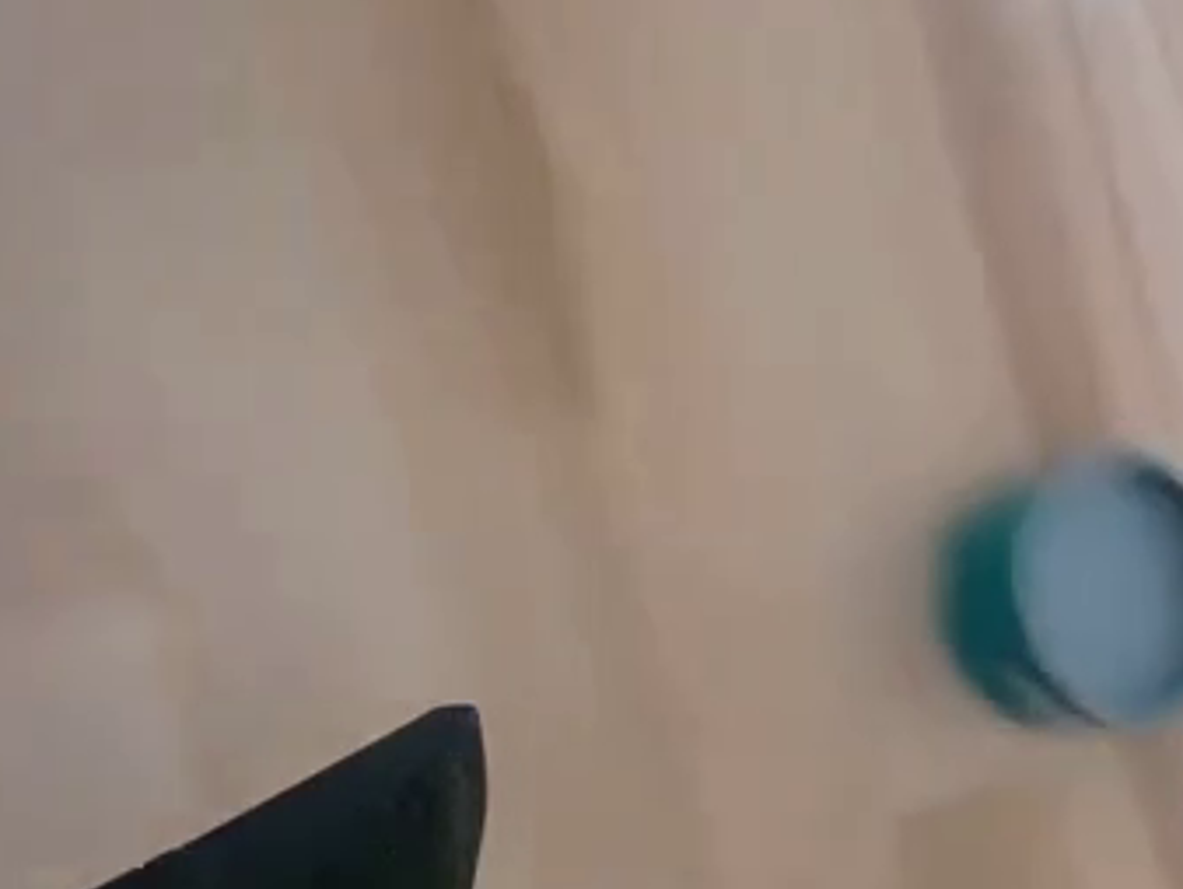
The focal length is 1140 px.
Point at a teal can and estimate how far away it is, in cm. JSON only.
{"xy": [1090, 617], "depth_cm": 25.3}
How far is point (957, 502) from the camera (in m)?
0.276
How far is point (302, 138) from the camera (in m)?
0.225
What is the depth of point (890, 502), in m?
0.269
